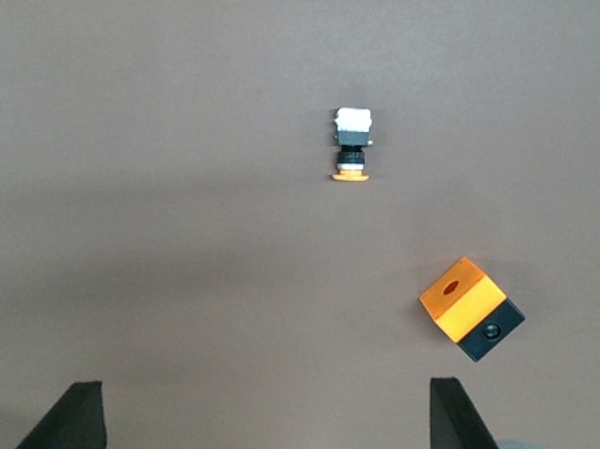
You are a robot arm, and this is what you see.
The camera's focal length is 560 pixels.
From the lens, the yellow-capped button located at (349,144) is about 57.8 cm away.
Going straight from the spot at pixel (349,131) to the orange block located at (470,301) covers 21.3 cm.
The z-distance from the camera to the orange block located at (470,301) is 56.8 cm.
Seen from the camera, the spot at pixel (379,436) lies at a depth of 68.2 cm.
